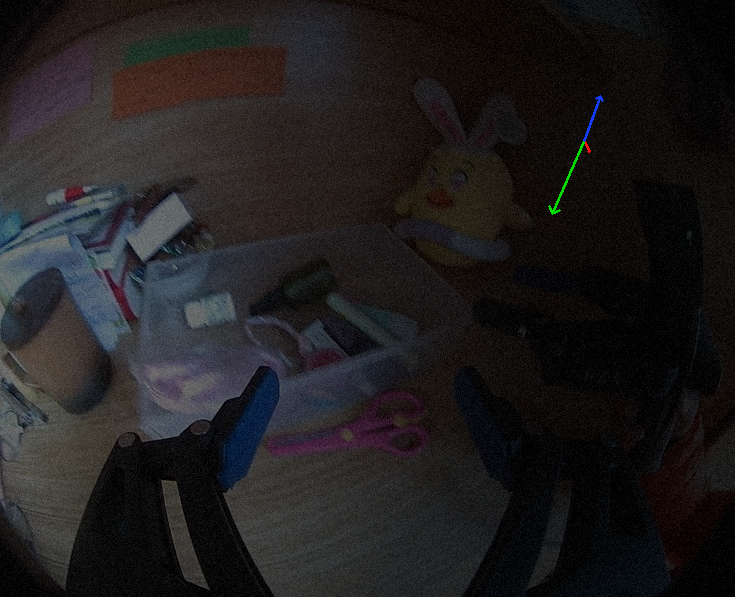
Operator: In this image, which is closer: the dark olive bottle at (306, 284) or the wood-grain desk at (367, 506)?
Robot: The wood-grain desk.
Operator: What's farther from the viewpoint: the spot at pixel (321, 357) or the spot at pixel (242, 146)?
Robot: The spot at pixel (242, 146).
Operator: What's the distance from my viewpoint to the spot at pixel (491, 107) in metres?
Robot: 0.32 m.
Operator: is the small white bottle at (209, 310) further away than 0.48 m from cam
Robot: No.
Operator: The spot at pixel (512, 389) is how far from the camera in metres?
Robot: 0.26 m.
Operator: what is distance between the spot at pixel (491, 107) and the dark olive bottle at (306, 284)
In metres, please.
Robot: 0.37 m.
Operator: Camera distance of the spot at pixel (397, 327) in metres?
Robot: 0.27 m.
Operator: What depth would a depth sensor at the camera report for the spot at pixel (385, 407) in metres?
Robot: 0.23 m.
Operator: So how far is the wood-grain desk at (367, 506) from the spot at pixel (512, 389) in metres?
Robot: 0.19 m.
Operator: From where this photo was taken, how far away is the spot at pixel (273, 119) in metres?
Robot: 0.27 m.
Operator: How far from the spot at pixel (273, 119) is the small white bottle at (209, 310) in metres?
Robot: 0.23 m.
